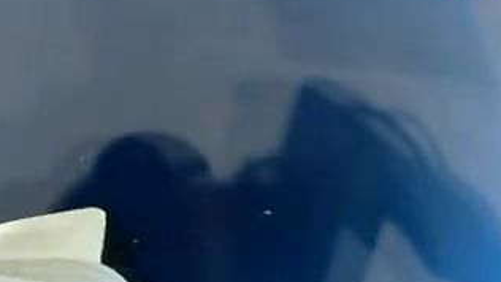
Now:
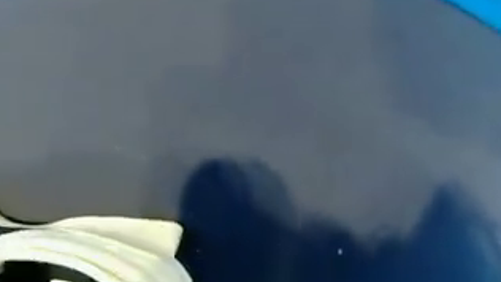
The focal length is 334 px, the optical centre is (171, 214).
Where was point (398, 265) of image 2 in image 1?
[332, 197]
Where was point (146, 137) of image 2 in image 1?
[45, 131]
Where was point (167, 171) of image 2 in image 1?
[73, 161]
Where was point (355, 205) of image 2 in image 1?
[273, 148]
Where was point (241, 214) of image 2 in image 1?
[159, 185]
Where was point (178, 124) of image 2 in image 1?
[74, 110]
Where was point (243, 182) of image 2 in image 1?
[152, 153]
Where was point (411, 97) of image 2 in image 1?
[308, 33]
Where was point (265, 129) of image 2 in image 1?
[163, 94]
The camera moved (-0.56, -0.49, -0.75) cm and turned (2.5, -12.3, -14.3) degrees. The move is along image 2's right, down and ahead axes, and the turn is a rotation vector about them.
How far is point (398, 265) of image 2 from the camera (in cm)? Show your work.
Same point in image 1: (332, 197)
Lens distortion: too large to triangulate
Depth by eye ~ 20.1 cm
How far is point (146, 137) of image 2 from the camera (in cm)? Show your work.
Same point in image 1: (45, 131)
Lens distortion: too large to triangulate
Depth by eye ~ 20.9 cm
